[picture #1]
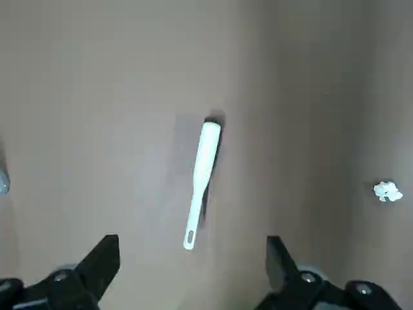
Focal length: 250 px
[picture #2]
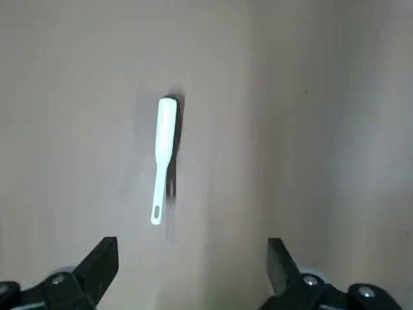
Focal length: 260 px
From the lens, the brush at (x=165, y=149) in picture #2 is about 57.2 centimeters away.
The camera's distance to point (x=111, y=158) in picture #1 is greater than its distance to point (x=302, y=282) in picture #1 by 50.3 centimeters.
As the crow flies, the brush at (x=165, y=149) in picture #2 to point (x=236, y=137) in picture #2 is 17.1 centimeters.
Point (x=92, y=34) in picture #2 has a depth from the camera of 58.5 centimeters.
